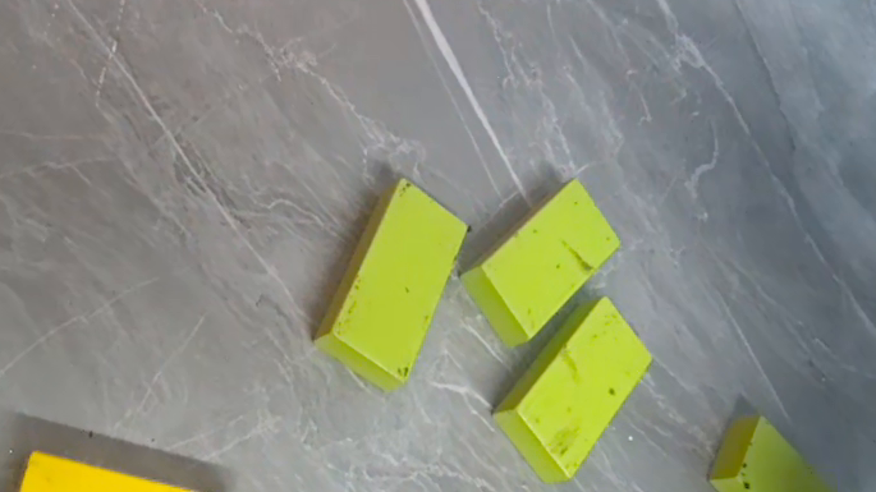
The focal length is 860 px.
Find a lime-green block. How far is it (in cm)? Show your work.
Position in the image: (559, 410)
Edge pixels: (536, 360), (613, 418)
Apparent span = √((613 − 536)² + (418 − 360)²) = 96 px
Physical span ≈ 3.4 cm
Depth = focal length × physical span / apparent span = 860 × 3.4 / 96 = 30.5 cm
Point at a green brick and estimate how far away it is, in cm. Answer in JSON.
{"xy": [559, 246], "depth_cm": 31.2}
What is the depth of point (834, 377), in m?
0.373
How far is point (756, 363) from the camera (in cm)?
35.6
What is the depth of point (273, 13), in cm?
30.4
